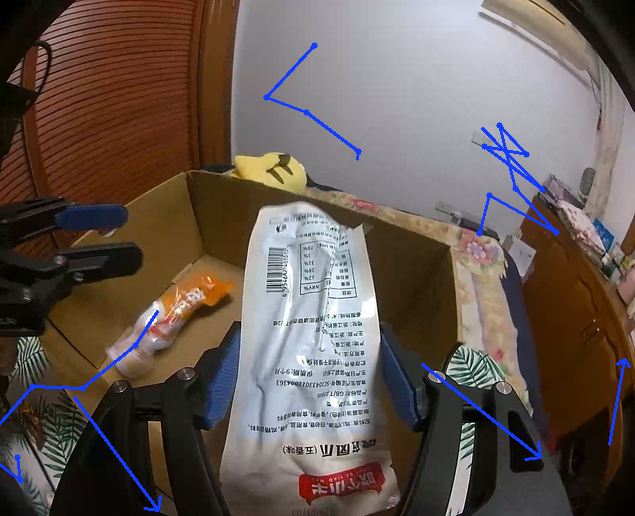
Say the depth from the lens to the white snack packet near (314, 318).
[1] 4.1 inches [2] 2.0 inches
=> [1] 4.1 inches
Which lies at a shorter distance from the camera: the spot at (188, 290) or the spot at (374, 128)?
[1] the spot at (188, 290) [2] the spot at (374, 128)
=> [1] the spot at (188, 290)
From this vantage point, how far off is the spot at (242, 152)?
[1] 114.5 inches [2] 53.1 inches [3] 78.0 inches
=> [3] 78.0 inches
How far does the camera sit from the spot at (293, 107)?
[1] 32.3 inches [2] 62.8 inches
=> [2] 62.8 inches
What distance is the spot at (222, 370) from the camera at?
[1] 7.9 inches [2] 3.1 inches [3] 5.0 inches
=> [2] 3.1 inches
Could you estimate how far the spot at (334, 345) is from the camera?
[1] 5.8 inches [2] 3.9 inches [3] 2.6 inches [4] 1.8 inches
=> [2] 3.9 inches
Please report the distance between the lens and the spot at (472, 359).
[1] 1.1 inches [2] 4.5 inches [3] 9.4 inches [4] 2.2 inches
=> [3] 9.4 inches
